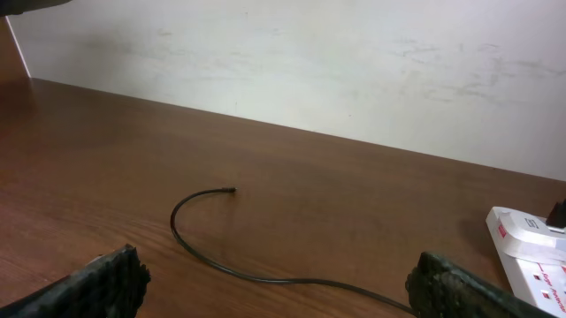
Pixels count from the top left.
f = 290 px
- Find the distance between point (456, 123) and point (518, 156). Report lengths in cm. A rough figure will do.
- 13 centimetres
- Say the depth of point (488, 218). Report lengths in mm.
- 389 millimetres
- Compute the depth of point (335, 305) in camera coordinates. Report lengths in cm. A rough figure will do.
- 27 centimetres
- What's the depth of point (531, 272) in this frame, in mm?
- 295 millimetres
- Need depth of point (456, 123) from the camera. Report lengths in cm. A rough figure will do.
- 55 centimetres
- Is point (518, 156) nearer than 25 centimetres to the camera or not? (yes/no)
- No
